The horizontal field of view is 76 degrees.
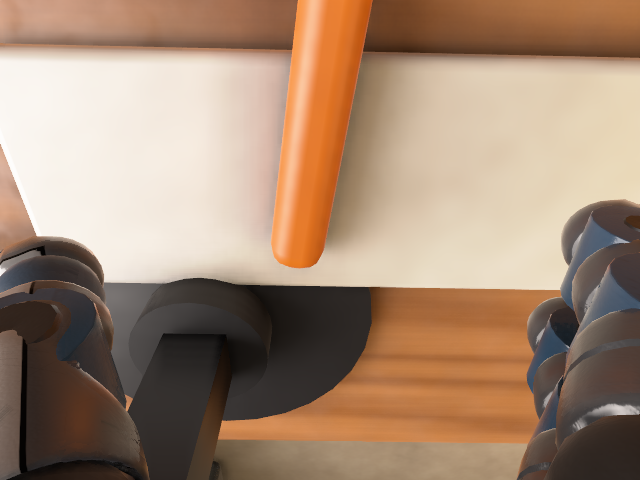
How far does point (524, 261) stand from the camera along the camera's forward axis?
288mm

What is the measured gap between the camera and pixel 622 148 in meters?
0.245

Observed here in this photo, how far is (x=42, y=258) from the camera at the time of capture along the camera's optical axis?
96mm

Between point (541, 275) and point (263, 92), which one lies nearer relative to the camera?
point (263, 92)

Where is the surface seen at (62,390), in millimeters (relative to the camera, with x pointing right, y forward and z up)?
(-39, 63, -23)

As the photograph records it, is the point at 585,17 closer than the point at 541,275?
Yes

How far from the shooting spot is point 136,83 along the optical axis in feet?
0.742

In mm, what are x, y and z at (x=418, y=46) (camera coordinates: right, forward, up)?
(57, 236, 112)

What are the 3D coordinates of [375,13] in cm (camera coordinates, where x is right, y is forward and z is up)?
(3.1, 22.8, 12.6)

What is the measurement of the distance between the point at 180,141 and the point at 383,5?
13.9 cm

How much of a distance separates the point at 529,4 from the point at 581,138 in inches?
3.22

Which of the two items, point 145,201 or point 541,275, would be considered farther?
point 541,275

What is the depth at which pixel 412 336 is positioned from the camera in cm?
35.5

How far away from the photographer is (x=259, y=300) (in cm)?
31.0

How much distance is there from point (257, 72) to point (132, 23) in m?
0.078

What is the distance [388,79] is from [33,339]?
207 mm

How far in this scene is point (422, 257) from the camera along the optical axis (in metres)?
0.286

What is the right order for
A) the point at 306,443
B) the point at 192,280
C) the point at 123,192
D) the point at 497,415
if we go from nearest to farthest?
1. the point at 123,192
2. the point at 192,280
3. the point at 497,415
4. the point at 306,443

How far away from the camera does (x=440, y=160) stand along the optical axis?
0.249m

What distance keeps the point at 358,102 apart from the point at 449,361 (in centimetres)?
25.4

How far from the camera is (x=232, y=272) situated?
29.3 cm

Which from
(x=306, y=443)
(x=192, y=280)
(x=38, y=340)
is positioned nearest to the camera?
(x=38, y=340)

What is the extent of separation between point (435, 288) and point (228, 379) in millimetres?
174
